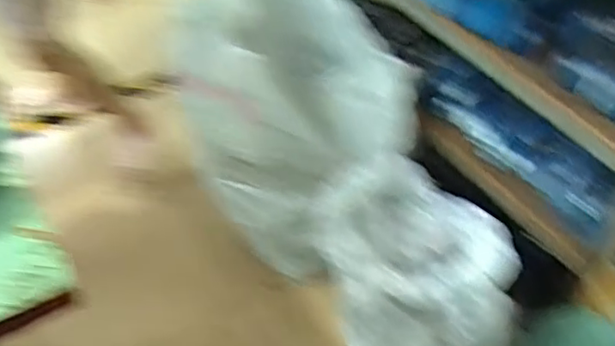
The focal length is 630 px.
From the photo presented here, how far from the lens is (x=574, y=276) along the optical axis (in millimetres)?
1268

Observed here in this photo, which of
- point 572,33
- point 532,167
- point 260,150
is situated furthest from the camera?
point 260,150

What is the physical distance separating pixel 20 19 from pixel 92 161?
19.29 inches

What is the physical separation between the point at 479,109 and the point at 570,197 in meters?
0.29

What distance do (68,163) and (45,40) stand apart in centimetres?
44.4

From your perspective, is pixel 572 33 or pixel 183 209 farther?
pixel 183 209

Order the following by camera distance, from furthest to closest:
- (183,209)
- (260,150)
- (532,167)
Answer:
(183,209)
(260,150)
(532,167)

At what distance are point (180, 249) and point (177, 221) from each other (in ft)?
0.26

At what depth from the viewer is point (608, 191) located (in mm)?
1204

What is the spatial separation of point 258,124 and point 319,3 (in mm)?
331

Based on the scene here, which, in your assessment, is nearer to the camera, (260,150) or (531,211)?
(531,211)

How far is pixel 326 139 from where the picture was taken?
1.48 meters

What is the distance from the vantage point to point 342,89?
5.180ft

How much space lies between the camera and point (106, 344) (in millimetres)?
1542

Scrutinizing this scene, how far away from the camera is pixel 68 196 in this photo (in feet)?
5.86

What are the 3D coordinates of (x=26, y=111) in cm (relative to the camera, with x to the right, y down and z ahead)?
(-80.5, -17.6, 184.4)

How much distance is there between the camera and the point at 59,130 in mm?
1875

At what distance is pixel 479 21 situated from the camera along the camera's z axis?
4.215 feet

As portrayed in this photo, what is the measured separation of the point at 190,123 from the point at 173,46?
223 mm

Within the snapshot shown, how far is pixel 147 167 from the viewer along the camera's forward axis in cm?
180.3

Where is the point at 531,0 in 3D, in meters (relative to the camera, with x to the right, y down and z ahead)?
(0.431, -0.332, 1.214)

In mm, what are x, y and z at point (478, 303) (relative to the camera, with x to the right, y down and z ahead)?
(294, 224, 1069)
